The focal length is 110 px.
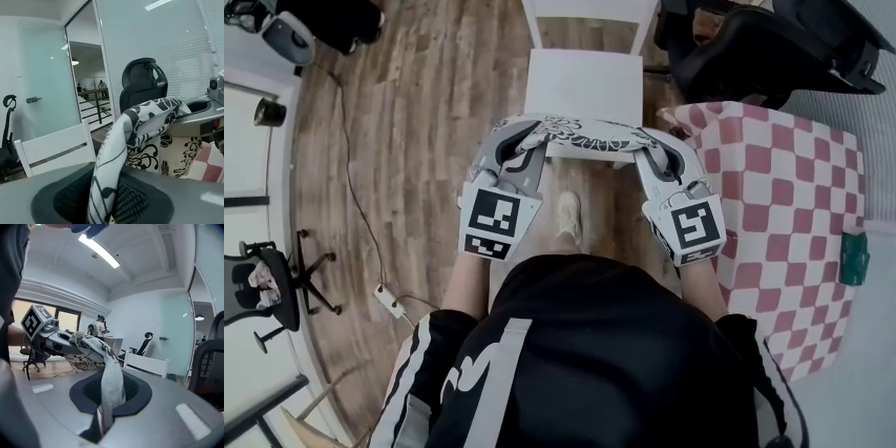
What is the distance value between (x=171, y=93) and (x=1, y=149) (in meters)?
2.048

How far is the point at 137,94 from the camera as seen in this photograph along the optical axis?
54.1 cm

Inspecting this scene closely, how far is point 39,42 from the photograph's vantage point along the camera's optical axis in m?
1.439

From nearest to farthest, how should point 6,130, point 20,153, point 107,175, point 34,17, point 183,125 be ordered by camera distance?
point 107,175
point 183,125
point 20,153
point 6,130
point 34,17

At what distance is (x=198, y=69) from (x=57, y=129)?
1.997 m

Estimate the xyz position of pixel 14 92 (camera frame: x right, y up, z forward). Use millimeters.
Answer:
(-1394, 275, 1269)

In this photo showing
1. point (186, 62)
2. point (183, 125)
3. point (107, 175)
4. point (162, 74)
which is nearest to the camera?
point (107, 175)

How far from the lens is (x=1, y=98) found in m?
1.143

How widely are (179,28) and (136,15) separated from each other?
44.2 cm

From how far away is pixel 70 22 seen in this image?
5.212 ft

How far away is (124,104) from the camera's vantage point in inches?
20.34

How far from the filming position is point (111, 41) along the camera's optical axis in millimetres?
1181

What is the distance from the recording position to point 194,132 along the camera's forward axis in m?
0.155

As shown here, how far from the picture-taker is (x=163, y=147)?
17.6 centimetres

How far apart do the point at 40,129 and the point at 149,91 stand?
1700mm

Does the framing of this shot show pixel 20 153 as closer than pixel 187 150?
No

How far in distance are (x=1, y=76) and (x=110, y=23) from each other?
161.6cm

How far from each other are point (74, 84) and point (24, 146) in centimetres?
172.8

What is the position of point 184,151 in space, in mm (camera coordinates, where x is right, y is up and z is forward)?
(122, -66, 174)

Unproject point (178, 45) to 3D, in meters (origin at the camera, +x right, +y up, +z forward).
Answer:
(0.544, 0.518, 0.784)

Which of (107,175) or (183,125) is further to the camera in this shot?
(183,125)

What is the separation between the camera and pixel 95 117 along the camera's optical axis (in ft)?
9.424

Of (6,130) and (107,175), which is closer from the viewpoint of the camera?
(107,175)
